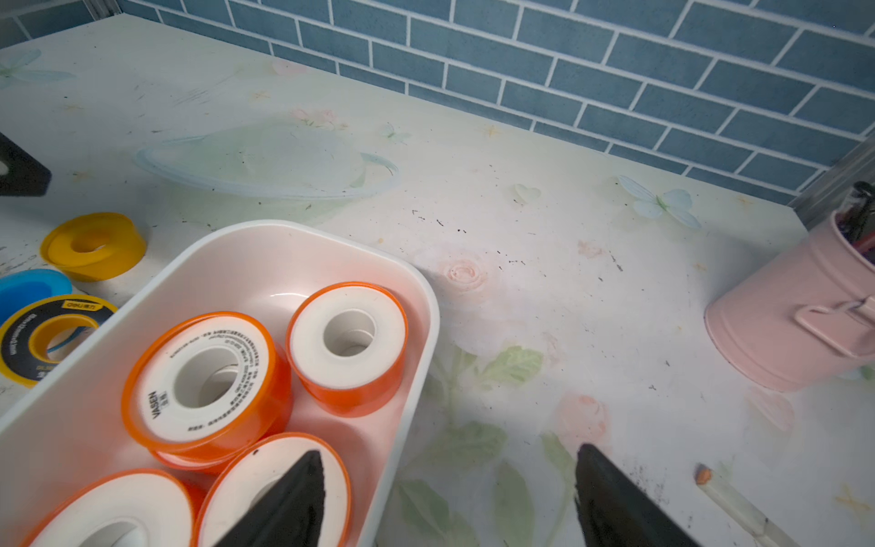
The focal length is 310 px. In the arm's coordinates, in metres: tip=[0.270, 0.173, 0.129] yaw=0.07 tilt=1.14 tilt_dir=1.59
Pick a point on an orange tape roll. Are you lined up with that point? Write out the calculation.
Orange tape roll: at (347, 327)
Going straight down, the gripper lands at: (421, 504)
Error right in the image ≈ -0.058 m
Error up in the image ≈ 0.091 m
Image right, in the arm's axes = (cos(yaw), sin(yaw)) = (cos(0.07), sin(0.07)) = (0.998, 0.070)
Image up, in the arm's axes = (-sin(yaw), cos(yaw)) = (-0.070, 0.998)
Move = error right * image right + error up * image up = -0.058 * (0.998, 0.070) + 0.091 * (-0.070, 0.998) = (-0.064, 0.087) m
Target = tip + move = (0.270, 0.173) + (-0.064, 0.087) = (0.206, 0.260) m
Length of the move = sqrt((-0.064)^2 + 0.087^2) = 0.108 m
Lined up (within 0.02 m)? 0.108 >= 0.02, so no
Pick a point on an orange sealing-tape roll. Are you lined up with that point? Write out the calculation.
Orange sealing-tape roll: at (138, 504)
Going straight down, the gripper lands at: (421, 504)
Error right in the image ≈ -0.143 m
Error up in the image ≈ -0.005 m
Image right, in the arm's axes = (cos(yaw), sin(yaw)) = (cos(0.07), sin(0.07)) = (0.998, 0.070)
Image up, in the arm's axes = (-sin(yaw), cos(yaw)) = (-0.070, 0.998)
Move = error right * image right + error up * image up = -0.143 * (0.998, 0.070) + (-0.005) * (-0.070, 0.998) = (-0.142, -0.015) m
Target = tip + move = (0.270, 0.173) + (-0.142, -0.015) = (0.128, 0.158) m
Length of the move = sqrt((-0.142)^2 + (-0.015)^2) = 0.143 m
Lined up (within 0.02 m)? 0.143 >= 0.02, so no
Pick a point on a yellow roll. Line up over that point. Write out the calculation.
Yellow roll: at (95, 245)
Going straight down, the gripper lands at: (421, 504)
Error right in the image ≈ -0.278 m
Error up in the image ≈ 0.158 m
Image right, in the arm's axes = (cos(yaw), sin(yaw)) = (cos(0.07), sin(0.07)) = (0.998, 0.070)
Image up, in the arm's axes = (-sin(yaw), cos(yaw)) = (-0.070, 0.998)
Move = error right * image right + error up * image up = -0.278 * (0.998, 0.070) + 0.158 * (-0.070, 0.998) = (-0.289, 0.138) m
Target = tip + move = (0.270, 0.173) + (-0.289, 0.138) = (-0.019, 0.311) m
Length of the move = sqrt((-0.289)^2 + 0.138^2) = 0.320 m
Lined up to begin with (within 0.02 m)? 0.320 >= 0.02, so no
